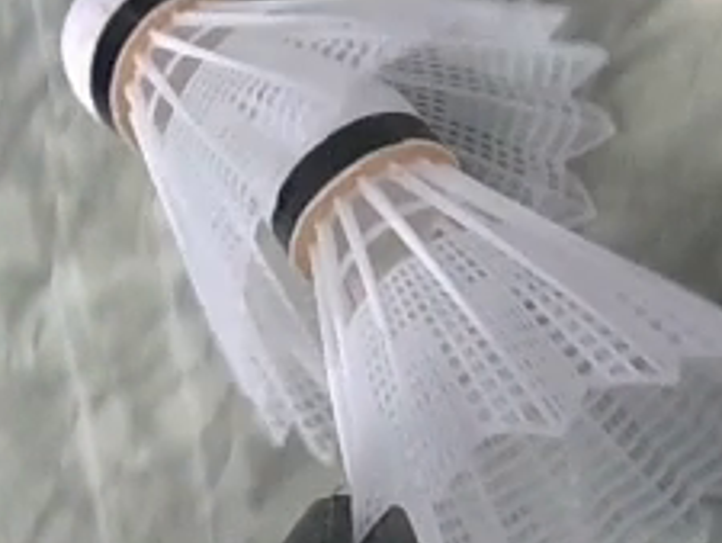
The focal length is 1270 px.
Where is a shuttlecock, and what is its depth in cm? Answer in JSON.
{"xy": [524, 390], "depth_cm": 14.2}
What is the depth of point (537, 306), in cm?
14.6
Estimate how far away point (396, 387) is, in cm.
14.5
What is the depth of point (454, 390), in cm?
14.4
